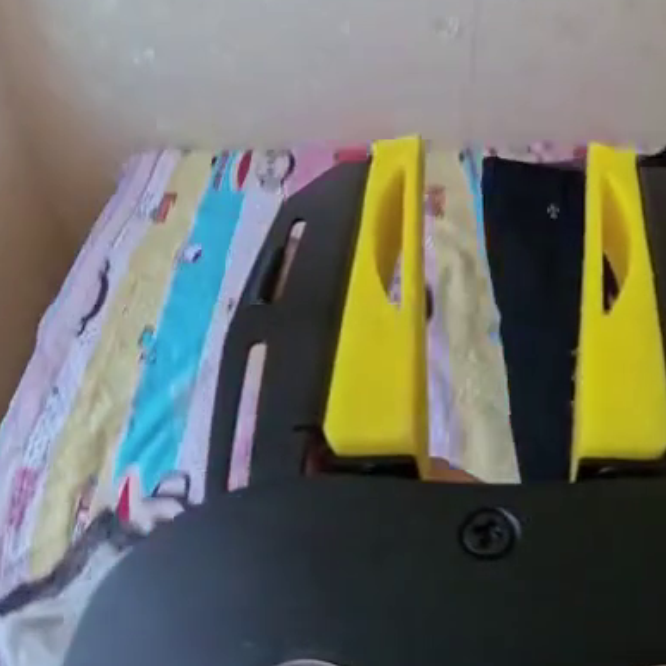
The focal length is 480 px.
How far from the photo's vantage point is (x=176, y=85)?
4.104 feet

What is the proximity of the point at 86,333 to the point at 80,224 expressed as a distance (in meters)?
0.866

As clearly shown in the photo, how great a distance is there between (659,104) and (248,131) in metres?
1.264

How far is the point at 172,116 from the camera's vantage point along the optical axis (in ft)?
4.370

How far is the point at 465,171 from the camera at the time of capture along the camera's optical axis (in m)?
1.250

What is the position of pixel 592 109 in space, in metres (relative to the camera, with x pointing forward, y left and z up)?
(1.157, -0.742, 0.629)

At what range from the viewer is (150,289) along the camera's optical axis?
1.102 meters

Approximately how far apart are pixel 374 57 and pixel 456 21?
0.240 metres

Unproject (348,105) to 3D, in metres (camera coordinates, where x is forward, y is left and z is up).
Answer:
(1.248, -0.019, 0.608)

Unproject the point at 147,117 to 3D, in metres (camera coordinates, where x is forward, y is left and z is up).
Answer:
(1.344, 0.585, 0.571)

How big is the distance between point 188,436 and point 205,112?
893 mm

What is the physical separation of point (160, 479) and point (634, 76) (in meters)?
1.506

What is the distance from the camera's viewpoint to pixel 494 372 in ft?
2.858

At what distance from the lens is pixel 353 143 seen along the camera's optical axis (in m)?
1.323

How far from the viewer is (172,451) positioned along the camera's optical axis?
2.846 feet

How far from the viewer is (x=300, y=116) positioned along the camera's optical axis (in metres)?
1.291

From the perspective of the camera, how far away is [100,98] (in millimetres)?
1309

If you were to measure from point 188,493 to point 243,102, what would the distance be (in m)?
0.989
